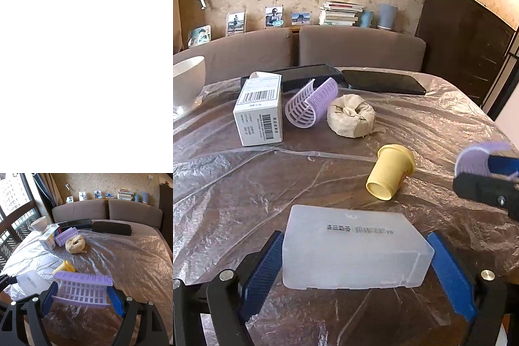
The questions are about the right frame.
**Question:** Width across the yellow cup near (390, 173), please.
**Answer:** 1.1 inches.

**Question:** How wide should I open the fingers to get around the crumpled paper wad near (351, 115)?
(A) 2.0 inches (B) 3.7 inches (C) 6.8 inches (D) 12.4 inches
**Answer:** A

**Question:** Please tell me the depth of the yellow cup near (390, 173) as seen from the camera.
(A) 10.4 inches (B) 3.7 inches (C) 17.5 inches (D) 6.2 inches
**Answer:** D

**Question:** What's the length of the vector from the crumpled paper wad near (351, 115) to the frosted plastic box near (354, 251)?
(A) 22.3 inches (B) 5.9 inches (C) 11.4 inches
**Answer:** B

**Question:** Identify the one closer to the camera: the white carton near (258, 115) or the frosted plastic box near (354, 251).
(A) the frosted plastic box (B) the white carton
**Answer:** A

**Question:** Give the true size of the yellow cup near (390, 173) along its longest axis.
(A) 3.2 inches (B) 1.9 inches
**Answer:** B

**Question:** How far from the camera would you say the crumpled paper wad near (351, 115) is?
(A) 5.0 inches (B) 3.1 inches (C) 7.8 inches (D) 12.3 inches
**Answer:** C

